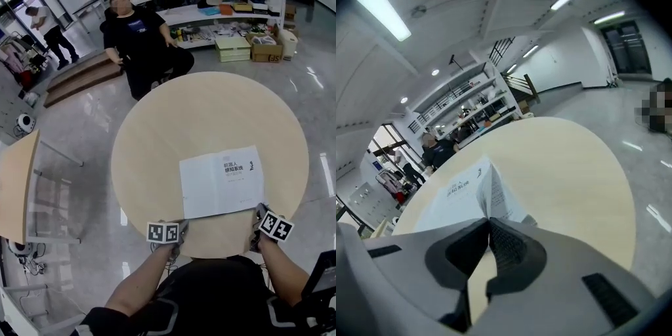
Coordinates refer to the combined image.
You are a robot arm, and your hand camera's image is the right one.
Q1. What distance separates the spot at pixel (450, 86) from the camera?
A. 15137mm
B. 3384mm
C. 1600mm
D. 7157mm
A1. C

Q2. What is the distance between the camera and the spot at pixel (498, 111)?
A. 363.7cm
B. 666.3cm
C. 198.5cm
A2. C

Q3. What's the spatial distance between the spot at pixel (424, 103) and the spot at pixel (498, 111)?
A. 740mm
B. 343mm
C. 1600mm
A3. C

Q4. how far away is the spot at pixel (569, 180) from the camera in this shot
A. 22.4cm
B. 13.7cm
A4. B

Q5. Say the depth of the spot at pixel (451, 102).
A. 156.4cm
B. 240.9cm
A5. A

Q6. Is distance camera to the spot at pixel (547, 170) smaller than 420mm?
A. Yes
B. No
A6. A

